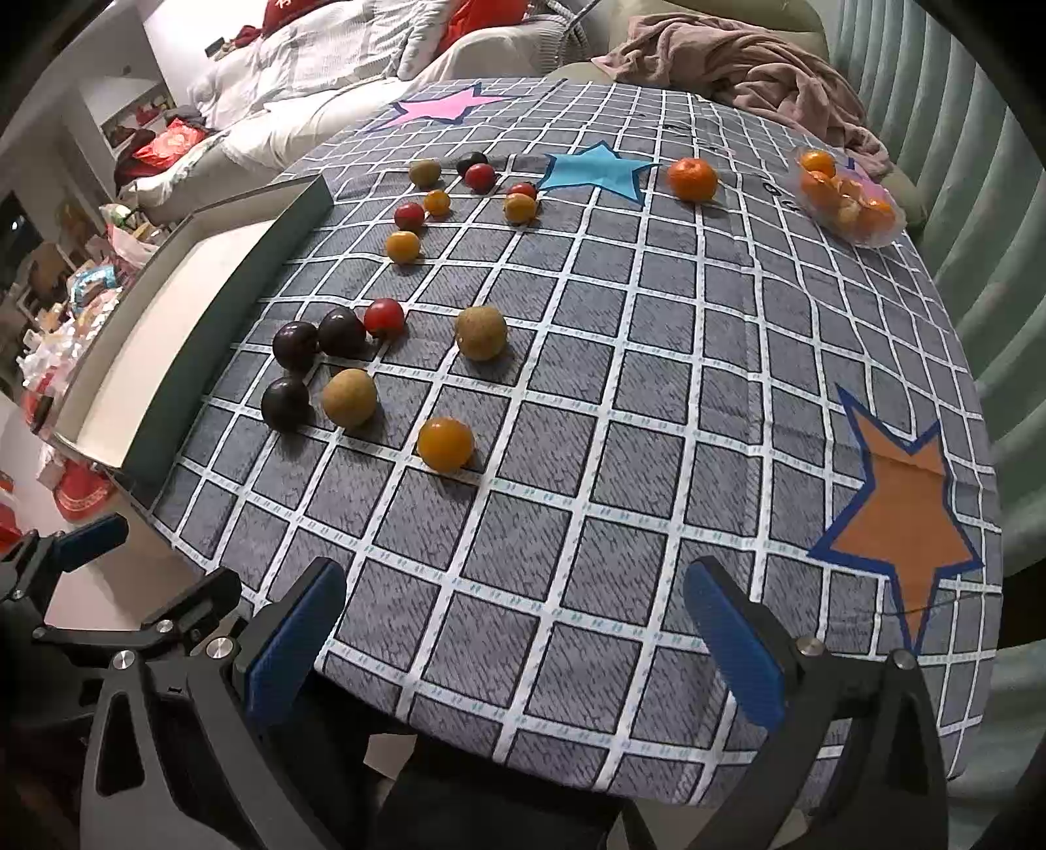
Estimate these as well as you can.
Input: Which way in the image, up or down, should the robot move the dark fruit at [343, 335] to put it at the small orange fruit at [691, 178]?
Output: up
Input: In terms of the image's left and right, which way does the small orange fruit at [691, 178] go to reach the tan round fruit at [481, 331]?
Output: left
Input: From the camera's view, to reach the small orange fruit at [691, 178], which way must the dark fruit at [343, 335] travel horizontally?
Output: right
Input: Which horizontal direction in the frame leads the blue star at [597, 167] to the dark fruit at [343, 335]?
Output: left
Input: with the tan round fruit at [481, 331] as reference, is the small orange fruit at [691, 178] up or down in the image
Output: up
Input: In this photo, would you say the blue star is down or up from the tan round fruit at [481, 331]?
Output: up
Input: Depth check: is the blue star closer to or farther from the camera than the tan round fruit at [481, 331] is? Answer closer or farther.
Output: farther
